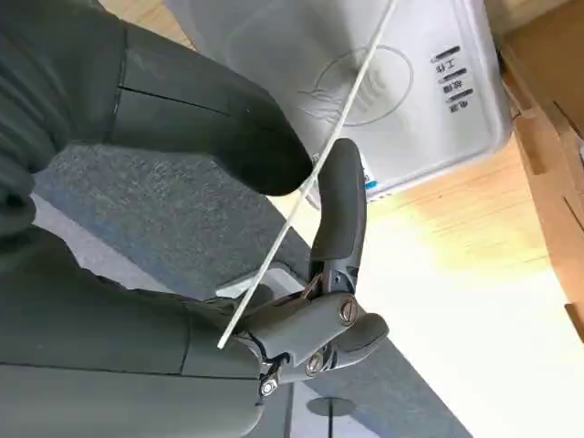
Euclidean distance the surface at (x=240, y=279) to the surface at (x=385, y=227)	52.1 inches
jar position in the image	can't see any jar
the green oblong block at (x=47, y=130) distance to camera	no green oblong block in view
